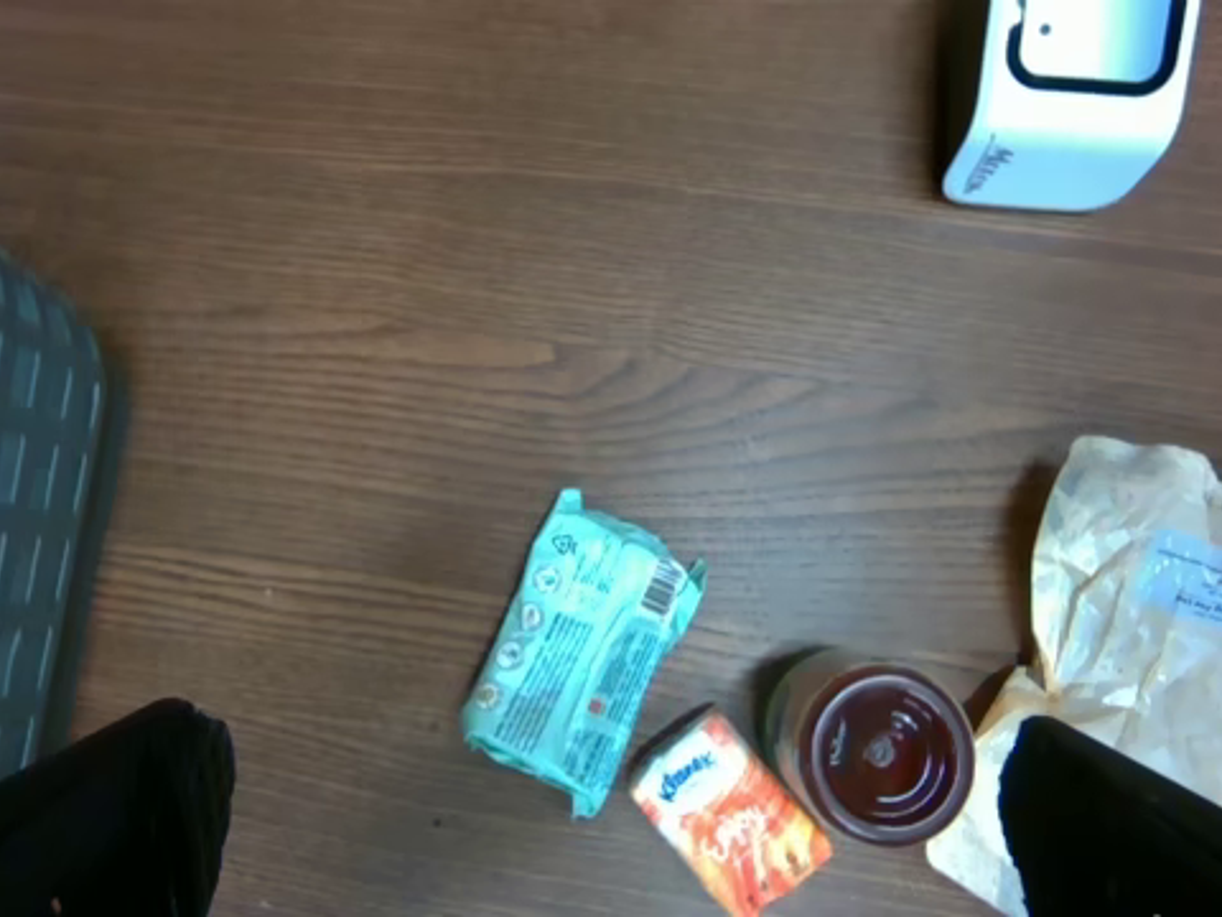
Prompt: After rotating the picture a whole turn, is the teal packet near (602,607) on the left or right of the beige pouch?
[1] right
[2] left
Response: 2

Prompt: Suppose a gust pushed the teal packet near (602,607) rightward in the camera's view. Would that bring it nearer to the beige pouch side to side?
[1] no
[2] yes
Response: 2

